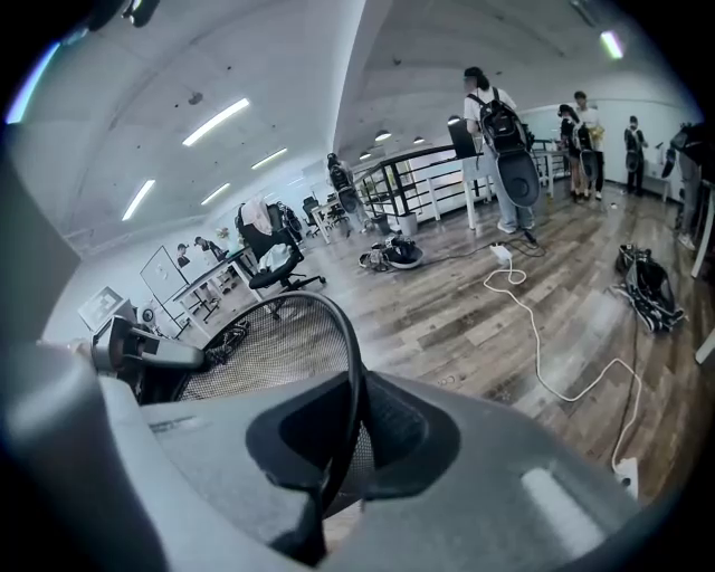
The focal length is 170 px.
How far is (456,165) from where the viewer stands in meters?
1.370

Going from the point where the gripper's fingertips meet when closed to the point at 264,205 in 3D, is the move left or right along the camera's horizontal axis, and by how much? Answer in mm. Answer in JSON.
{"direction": "left", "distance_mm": 1003}

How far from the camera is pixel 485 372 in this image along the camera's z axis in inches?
22.48

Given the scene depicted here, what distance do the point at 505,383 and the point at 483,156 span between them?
202.6cm

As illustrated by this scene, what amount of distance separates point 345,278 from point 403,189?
1568 millimetres

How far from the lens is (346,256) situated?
7.789 ft

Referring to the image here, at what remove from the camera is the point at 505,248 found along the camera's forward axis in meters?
1.139

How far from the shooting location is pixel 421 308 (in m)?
1.031

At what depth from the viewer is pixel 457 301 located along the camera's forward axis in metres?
0.956

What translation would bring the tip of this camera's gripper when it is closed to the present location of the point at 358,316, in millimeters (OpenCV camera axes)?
(-3, 168, 1107)

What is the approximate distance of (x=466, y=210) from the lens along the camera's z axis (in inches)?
87.29

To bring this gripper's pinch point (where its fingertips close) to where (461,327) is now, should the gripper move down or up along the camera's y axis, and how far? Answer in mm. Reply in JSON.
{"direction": "down", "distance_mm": 166}

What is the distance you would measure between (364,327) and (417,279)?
572 millimetres

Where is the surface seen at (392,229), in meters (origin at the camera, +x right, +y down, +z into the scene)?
(0.502, -0.862, 2.442)

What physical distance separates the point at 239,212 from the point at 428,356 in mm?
2154

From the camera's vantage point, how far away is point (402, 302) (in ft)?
3.783

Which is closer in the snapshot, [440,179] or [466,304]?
[466,304]

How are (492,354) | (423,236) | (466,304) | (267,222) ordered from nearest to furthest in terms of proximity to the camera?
(492,354), (466,304), (267,222), (423,236)

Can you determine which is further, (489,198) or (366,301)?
(489,198)

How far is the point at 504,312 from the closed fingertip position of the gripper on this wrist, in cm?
102.4

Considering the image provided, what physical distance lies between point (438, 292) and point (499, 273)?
1.556ft

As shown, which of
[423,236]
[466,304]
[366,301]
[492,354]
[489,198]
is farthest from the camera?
[489,198]

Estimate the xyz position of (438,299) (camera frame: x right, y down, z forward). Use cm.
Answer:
(51.5, 8.7, 103.6)

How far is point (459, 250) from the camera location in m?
1.401

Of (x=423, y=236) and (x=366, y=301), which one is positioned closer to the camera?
(x=366, y=301)

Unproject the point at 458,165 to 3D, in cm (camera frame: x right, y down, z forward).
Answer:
(100.1, -122.1, 134.0)

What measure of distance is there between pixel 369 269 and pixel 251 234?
135.4cm
